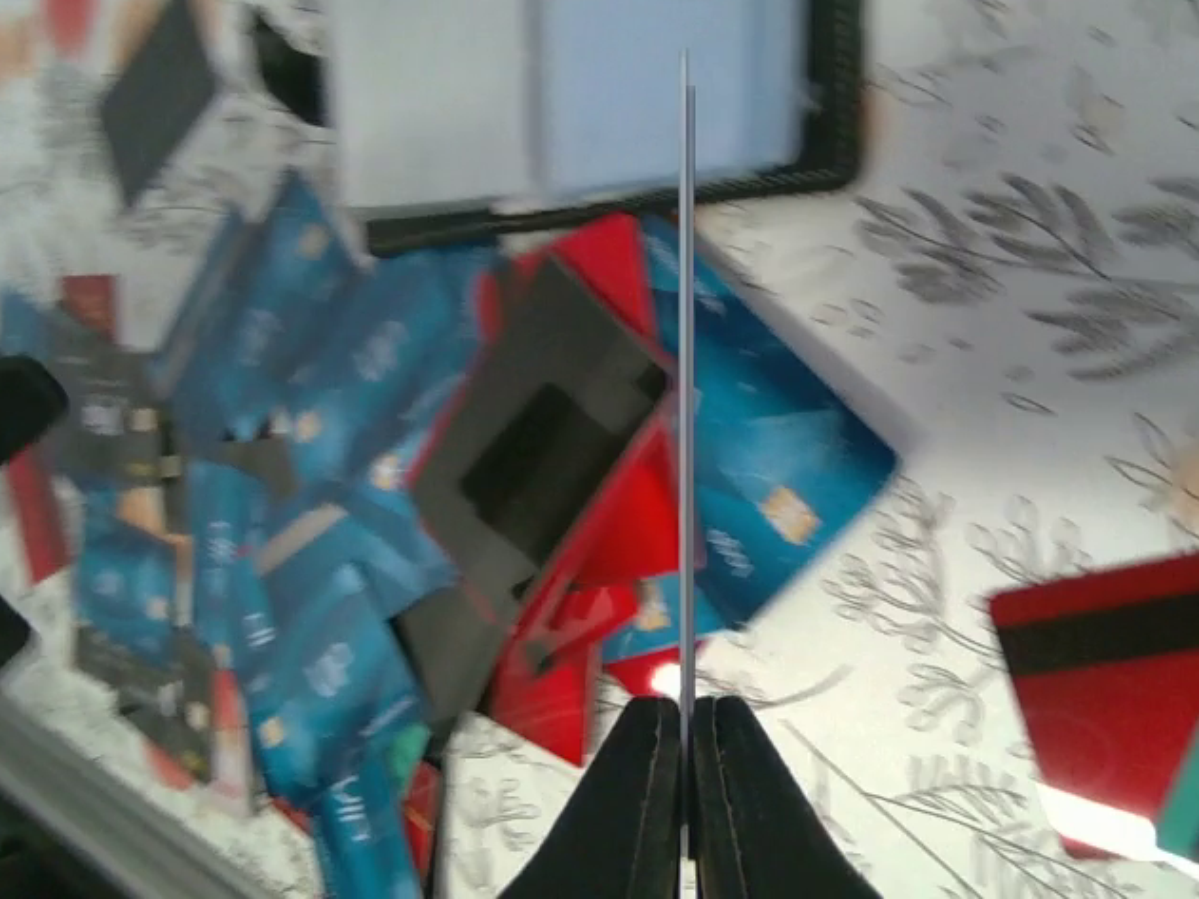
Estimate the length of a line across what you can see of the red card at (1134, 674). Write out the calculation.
Real size ~ 4.2 cm
Opposite edges: (1110, 571), (1164, 799)
Size in pixels = sqrt((1164 - 1110)**2 + (799 - 571)**2) = 234 px
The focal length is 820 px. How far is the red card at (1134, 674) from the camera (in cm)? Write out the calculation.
Depth = focal length * real size / size in pixels = 820 * 4.2 / 234 = 14.7 cm
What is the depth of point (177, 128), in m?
0.308
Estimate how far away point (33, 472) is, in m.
0.392
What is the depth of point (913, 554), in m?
0.171
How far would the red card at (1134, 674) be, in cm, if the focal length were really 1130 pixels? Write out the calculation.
Depth = focal length * real size / size in pixels = 1130 * 4.2 / 234 = 20.3 cm
